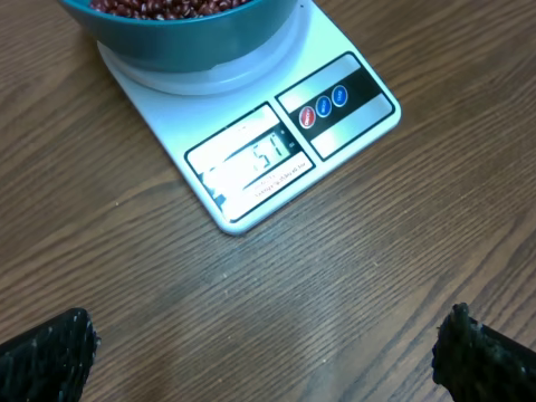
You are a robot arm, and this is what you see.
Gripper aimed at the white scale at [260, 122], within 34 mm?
yes
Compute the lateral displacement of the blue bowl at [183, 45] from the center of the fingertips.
I'd say 45 mm to the left.
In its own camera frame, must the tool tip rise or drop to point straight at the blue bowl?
Up from the camera's view.
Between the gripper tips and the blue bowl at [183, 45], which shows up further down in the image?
In the image, the gripper tips appear further down.
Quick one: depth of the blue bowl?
Around 183 mm.
